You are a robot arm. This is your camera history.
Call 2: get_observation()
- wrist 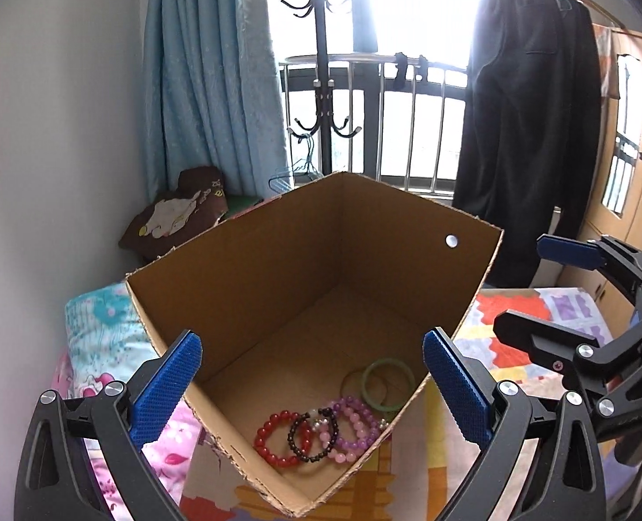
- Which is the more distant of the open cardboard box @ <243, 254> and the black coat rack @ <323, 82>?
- The black coat rack.
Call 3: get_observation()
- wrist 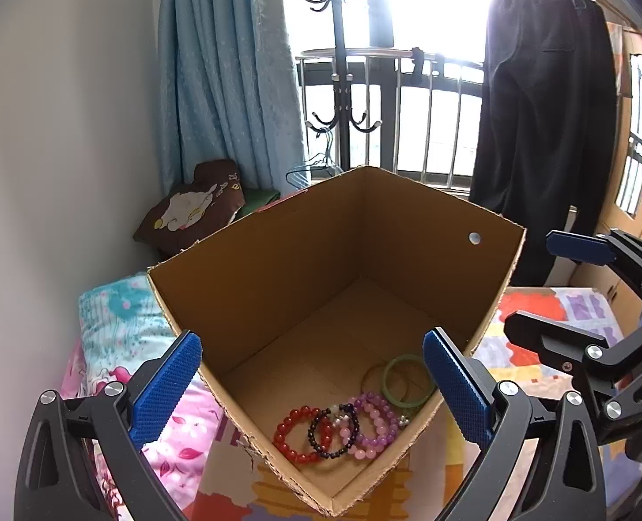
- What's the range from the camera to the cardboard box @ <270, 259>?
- ~30.9cm.
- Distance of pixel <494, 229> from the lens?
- ~26.4cm.
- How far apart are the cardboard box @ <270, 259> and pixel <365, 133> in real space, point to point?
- ~90.6cm.
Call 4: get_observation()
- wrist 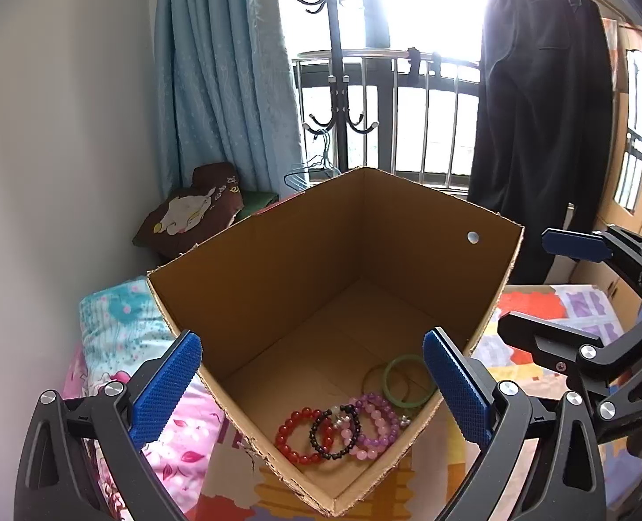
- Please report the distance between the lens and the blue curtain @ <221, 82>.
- ~73.8cm.
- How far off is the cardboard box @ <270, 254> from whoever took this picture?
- ~30.7cm.
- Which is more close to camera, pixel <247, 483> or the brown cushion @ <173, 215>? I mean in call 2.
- Pixel <247, 483>.
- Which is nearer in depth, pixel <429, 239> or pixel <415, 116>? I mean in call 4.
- Pixel <429, 239>.
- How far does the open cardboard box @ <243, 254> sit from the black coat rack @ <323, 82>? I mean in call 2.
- ~55.4cm.
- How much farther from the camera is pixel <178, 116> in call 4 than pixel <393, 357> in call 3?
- 50.6cm.
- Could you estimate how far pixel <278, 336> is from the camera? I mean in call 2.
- ~40.2cm.
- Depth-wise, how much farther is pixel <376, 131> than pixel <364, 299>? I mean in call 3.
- ~59.0cm.
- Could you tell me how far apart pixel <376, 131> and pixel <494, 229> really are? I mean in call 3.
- ~92.3cm.
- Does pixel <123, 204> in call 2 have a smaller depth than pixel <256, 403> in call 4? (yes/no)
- No.
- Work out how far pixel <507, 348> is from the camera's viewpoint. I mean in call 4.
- ~34.6cm.
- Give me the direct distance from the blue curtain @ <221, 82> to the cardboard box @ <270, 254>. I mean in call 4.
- ~78.6cm.
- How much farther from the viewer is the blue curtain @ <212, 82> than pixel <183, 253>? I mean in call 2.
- ~48.5cm.
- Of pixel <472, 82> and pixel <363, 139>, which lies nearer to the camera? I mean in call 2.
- Pixel <472, 82>.
